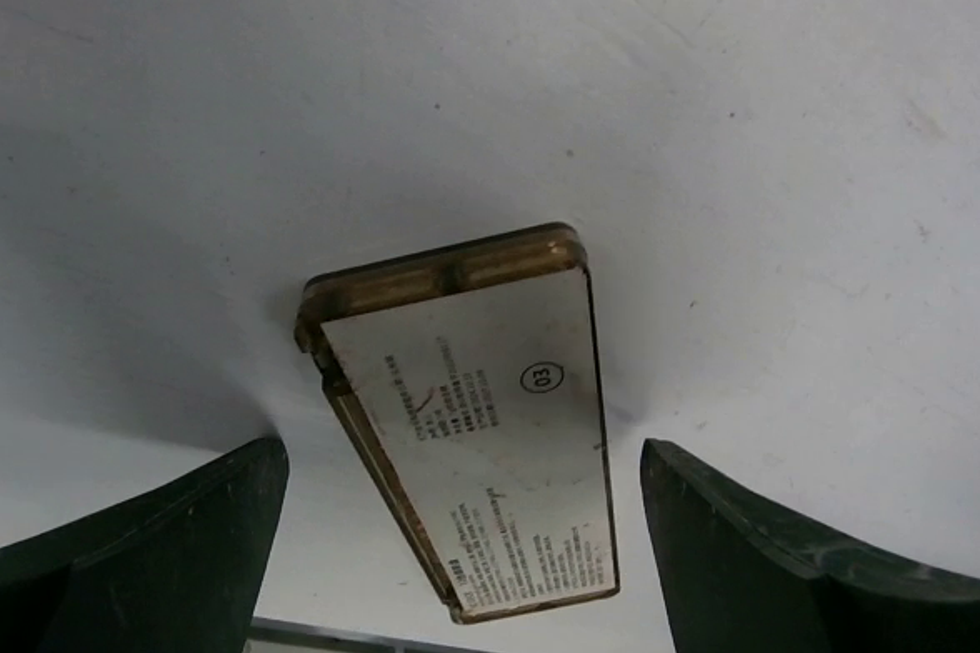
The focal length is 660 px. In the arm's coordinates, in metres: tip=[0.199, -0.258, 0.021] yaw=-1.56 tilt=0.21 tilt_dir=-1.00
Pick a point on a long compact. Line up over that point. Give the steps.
Long compact: at (479, 458)
Going straight down, the gripper lands at: (457, 439)
Offset right in the image ≈ 0.004 m
Offset up in the image ≈ 0.004 m
Image right, in the arm's axes = (cos(yaw), sin(yaw)) = (cos(-1.56), sin(-1.56)) = (0.011, -1.000)
Image up, in the arm's axes = (-sin(yaw), cos(yaw)) = (1.000, 0.011)
Move = offset right * image right + offset up * image up = 0.004 * (0.011, -1.000) + 0.004 * (1.000, 0.011) = (0.004, -0.004) m
New position = tip + move = (0.199, -0.258) + (0.004, -0.004) = (0.203, -0.262) m
Length of the move = sqrt(0.004^2 + (-0.004)^2) = 0.006 m
Lined up before the move (within 0.02 m)? 0.006 < 0.02, so yes
